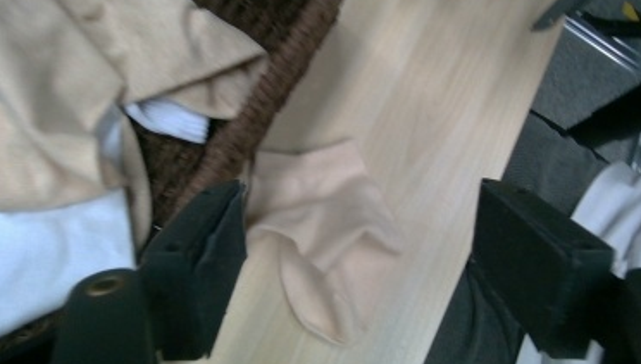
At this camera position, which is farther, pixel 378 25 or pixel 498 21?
pixel 498 21

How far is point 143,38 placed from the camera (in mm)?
212

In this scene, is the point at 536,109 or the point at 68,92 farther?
the point at 536,109

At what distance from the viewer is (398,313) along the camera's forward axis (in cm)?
25.2

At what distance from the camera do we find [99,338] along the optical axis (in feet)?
0.174

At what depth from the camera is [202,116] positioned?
22.1 cm

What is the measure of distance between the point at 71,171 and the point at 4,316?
0.265 ft

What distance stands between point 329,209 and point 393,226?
0.154 ft

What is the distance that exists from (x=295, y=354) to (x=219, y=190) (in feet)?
0.577

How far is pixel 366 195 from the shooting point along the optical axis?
0.258 meters

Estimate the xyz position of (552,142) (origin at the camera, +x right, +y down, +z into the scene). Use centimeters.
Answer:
(23.7, -4.0, 37.7)

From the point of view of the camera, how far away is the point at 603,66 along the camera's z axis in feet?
3.763

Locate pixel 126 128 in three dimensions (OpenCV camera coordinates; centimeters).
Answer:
(-11.2, -3.1, 21.6)

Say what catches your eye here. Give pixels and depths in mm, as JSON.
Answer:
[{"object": "beige sock", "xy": [321, 225], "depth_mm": 249}]

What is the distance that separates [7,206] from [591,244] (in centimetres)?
23.5

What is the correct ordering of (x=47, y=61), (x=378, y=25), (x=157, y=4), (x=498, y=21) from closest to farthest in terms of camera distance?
(x=47, y=61) → (x=157, y=4) → (x=378, y=25) → (x=498, y=21)

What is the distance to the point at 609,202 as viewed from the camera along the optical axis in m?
0.351

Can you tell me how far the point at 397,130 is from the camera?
0.270m
